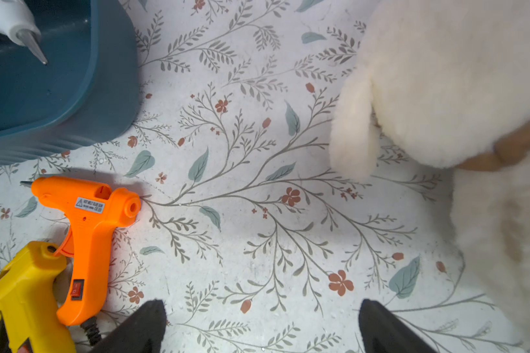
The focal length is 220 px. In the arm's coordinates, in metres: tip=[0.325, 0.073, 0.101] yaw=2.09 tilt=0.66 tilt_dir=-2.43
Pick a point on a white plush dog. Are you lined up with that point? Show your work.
White plush dog: at (464, 66)
Where the gripper would land if it went straight down: (278, 275)
Gap right in the image: about 0.095 m
Gap up in the image: about 0.105 m
Image right, in the arm's axes = (cos(yaw), sin(yaw)) = (cos(2.09), sin(2.09)) = (-0.496, 0.868)
Image up, in the arm's axes = (-sin(yaw), cos(yaw)) = (-0.868, -0.496)
Move = gap right * image right + gap up * image up = 0.095 * (-0.496, 0.868) + 0.105 * (-0.868, -0.496) = (-0.138, 0.030) m
Target = tip + move = (0.325, 0.073) + (-0.138, 0.030) = (0.187, 0.103) m
Distance to move = sqrt((-0.138)^2 + 0.030^2) = 0.141 m
Lined up (within 0.02 m)? 0.141 >= 0.02, so no
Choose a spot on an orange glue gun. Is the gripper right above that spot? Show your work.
Orange glue gun: at (99, 208)
Where the gripper would land if it went straight down: (278, 275)
Gap right in the image: about -0.155 m
Gap up in the image: about 0.051 m
Image right, in the arm's axes = (cos(yaw), sin(yaw)) = (cos(2.09), sin(2.09)) = (-0.496, 0.868)
Image up, in the arm's axes = (-sin(yaw), cos(yaw)) = (-0.868, -0.496)
Move = gap right * image right + gap up * image up = -0.155 * (-0.496, 0.868) + 0.051 * (-0.868, -0.496) = (0.033, -0.160) m
Target = tip + move = (0.325, 0.073) + (0.033, -0.160) = (0.358, -0.087) m
Distance to move = sqrt(0.033^2 + (-0.160)^2) = 0.163 m
Lined up (within 0.02 m)? 0.163 >= 0.02, so no
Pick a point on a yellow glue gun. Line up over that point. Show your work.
Yellow glue gun: at (12, 304)
Where the gripper would land if it went straight down: (278, 275)
Gap right in the image: about -0.215 m
Gap up in the image: about -0.024 m
Image right, in the arm's axes = (cos(yaw), sin(yaw)) = (cos(2.09), sin(2.09)) = (-0.496, 0.868)
Image up, in the arm's axes = (-sin(yaw), cos(yaw)) = (-0.868, -0.496)
Move = gap right * image right + gap up * image up = -0.215 * (-0.496, 0.868) + (-0.024) * (-0.868, -0.496) = (0.127, -0.175) m
Target = tip + move = (0.325, 0.073) + (0.127, -0.175) = (0.452, -0.102) m
Distance to move = sqrt(0.127^2 + (-0.175)^2) = 0.216 m
Already lined up (within 0.02 m)? 0.216 >= 0.02, so no
